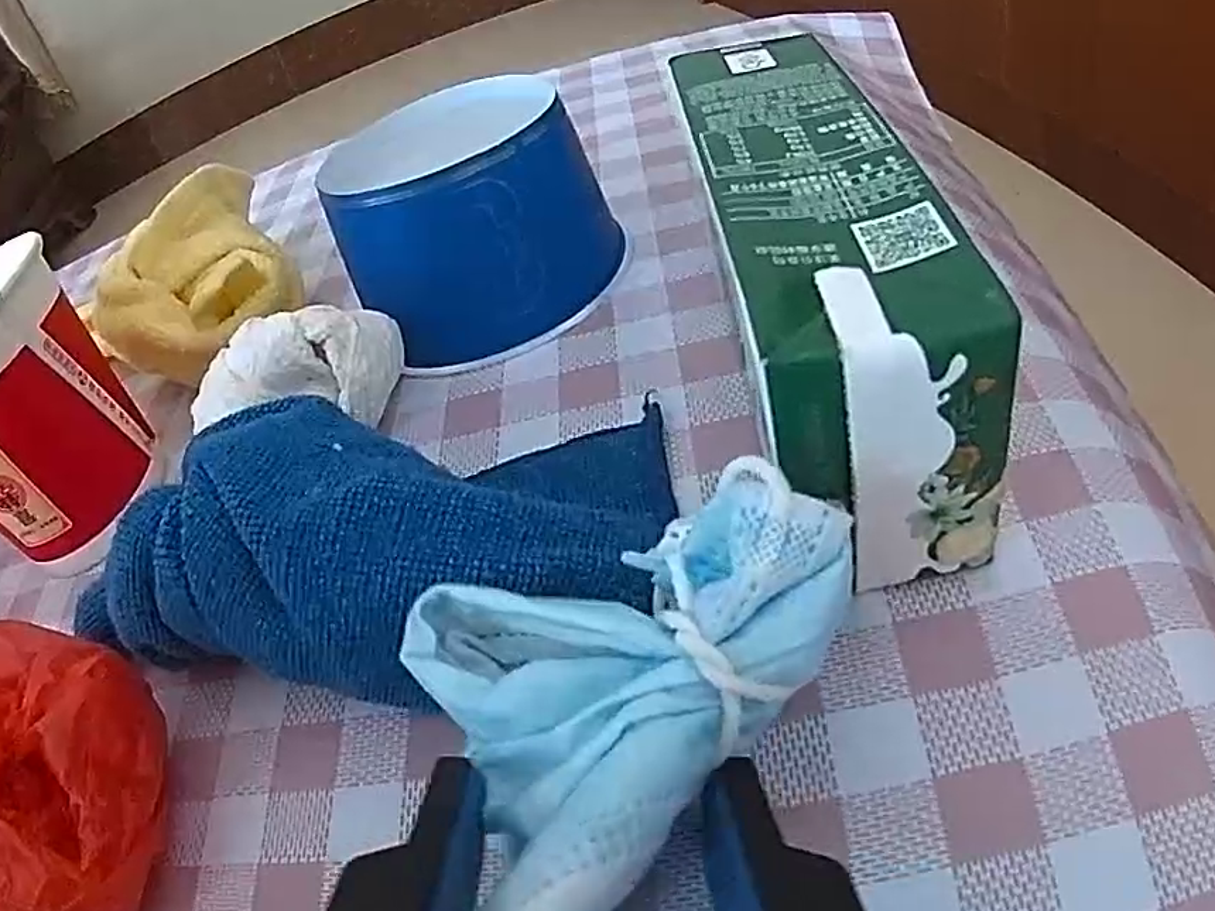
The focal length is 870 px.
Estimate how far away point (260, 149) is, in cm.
193.9
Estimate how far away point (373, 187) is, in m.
0.192
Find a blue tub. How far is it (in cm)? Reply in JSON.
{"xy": [473, 236], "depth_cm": 19.7}
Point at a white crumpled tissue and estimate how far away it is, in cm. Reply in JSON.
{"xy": [311, 356], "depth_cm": 19.0}
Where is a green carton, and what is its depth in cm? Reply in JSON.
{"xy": [862, 264], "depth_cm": 11.7}
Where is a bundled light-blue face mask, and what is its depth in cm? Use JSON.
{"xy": [622, 688], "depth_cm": 11.2}
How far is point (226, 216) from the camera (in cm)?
24.7
